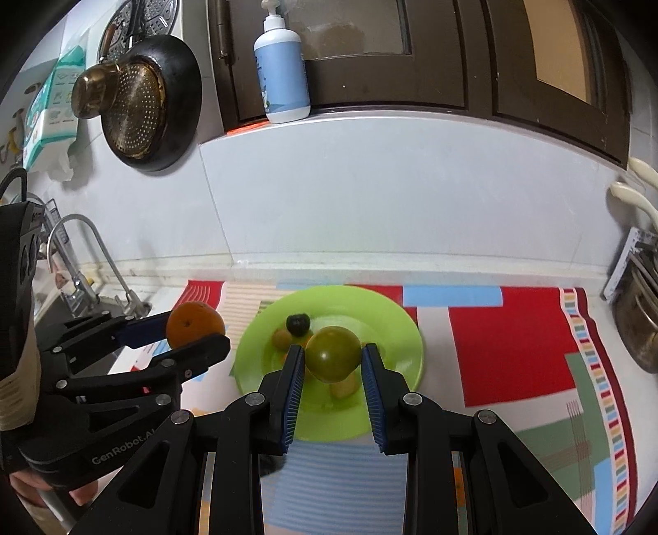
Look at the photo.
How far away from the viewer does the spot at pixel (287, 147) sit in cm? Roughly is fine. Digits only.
28

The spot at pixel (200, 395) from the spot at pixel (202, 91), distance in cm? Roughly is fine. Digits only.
39

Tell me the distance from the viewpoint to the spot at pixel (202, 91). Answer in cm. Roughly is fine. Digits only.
23

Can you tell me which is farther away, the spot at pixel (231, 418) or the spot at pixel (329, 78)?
spot at pixel (329, 78)

